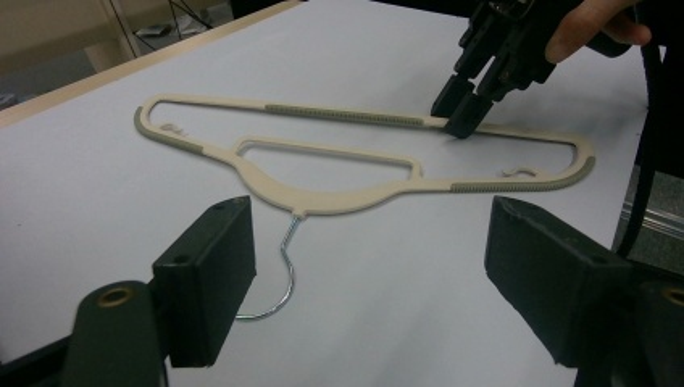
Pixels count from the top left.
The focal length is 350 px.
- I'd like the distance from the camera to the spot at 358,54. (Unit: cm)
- 43.6 centimetres
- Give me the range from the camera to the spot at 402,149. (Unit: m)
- 0.294 metres
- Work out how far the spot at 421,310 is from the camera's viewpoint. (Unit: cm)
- 19.1 centimetres
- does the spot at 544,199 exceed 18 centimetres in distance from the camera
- yes
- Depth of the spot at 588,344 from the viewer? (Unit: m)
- 0.069 metres
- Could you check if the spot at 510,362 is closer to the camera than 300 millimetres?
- yes
